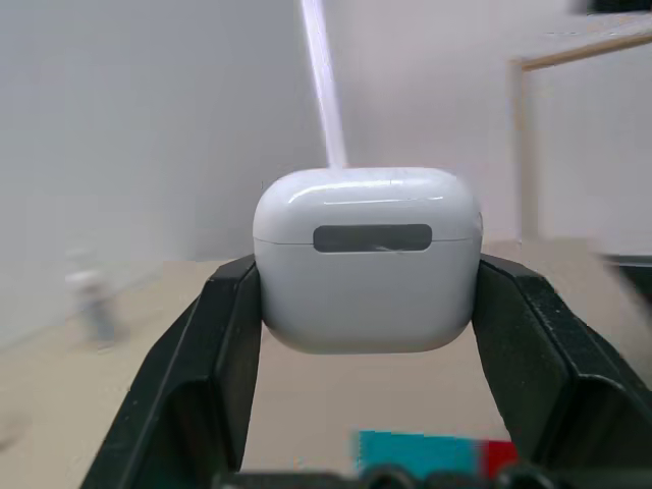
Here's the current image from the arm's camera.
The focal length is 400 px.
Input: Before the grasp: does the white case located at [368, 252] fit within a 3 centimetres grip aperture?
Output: No.
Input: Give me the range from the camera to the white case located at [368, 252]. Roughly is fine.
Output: 8 centimetres.
